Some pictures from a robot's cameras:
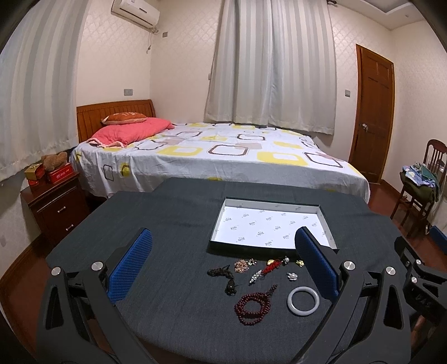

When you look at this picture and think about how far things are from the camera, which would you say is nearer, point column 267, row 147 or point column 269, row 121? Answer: It's point column 267, row 147.
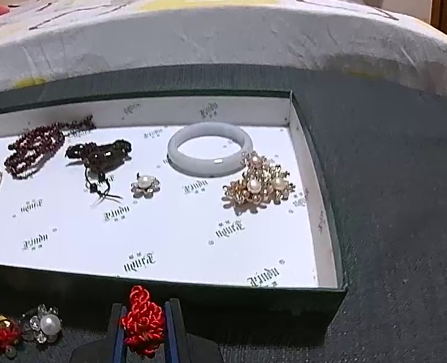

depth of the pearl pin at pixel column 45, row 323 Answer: I'd say 0.14 m.
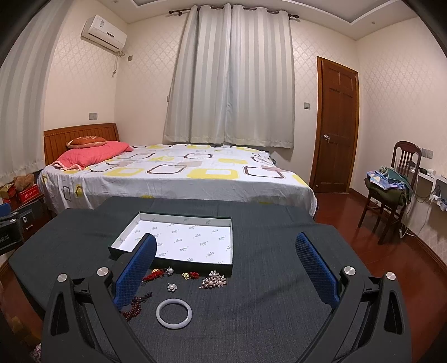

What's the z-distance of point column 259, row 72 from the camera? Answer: Close to 1.74 m.
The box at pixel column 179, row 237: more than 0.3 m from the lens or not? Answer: yes
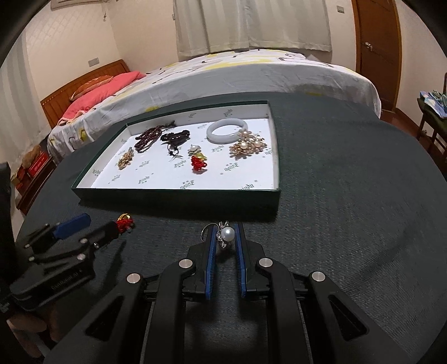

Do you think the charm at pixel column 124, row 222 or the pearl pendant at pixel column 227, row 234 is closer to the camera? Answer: The pearl pendant is closer.
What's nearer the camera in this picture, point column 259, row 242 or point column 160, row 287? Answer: Point column 160, row 287, I think.
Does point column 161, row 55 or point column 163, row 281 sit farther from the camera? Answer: Probably point column 161, row 55.
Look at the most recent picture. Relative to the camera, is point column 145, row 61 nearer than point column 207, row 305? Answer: no
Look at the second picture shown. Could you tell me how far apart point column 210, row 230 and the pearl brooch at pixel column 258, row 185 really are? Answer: It's about 0.04 m.
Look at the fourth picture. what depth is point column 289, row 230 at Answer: Depth: 0.14 m.
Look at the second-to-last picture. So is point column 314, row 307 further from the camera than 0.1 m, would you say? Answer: yes
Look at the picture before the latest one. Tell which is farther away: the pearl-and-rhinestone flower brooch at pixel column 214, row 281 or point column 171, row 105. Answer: Probably point column 171, row 105.
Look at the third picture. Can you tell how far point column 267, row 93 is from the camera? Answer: Maybe 1.84 m.
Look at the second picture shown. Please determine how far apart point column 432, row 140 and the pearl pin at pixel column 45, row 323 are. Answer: 0.37 m or so.
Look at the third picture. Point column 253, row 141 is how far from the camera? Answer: 2.02 m or so.
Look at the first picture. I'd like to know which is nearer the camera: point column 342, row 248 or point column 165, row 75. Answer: Point column 342, row 248 is closer.
